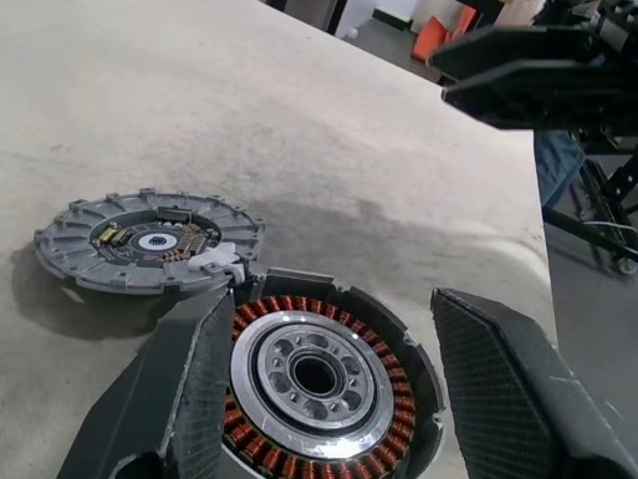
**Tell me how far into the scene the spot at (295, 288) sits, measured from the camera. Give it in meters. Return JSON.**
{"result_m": 0.176}

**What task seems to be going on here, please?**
Handling or assembling a motor

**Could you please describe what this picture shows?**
A gripper's dark, ridged fingers are positioned around an opened motor with copper windings, with a round grey cover holding a circuit board lying beside it on a pale surface.

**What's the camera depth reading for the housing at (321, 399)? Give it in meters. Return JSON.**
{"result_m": 0.141}

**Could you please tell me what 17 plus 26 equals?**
43

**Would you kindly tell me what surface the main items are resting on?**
A pale, smudged tabletop

